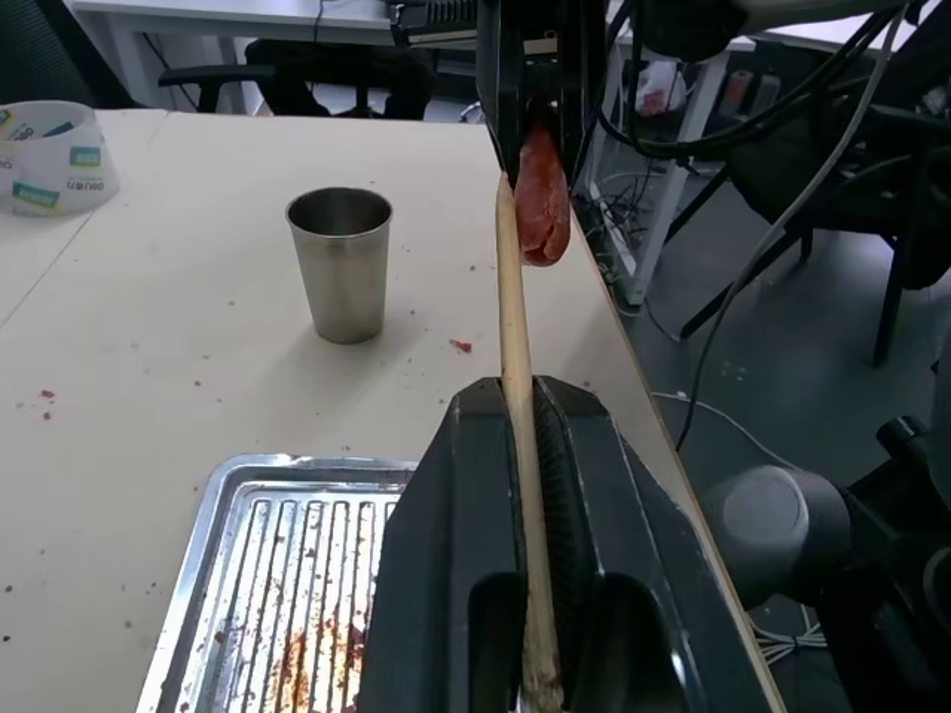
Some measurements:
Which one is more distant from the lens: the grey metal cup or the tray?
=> The grey metal cup
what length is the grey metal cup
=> 98 millimetres
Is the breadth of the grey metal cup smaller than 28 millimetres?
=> No
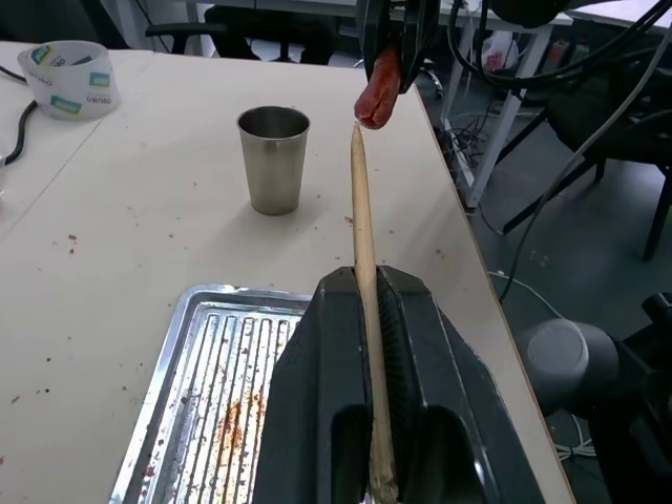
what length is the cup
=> 97 millimetres
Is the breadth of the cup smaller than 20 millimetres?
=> No
